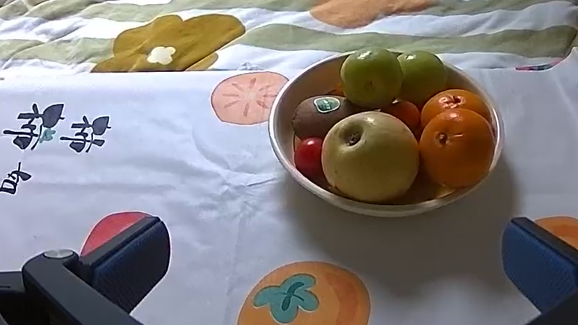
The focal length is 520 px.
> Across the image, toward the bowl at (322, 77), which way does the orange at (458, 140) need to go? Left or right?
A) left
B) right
A)
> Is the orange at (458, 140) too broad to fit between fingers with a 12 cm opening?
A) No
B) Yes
A)
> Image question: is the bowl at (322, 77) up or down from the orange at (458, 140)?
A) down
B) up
B)
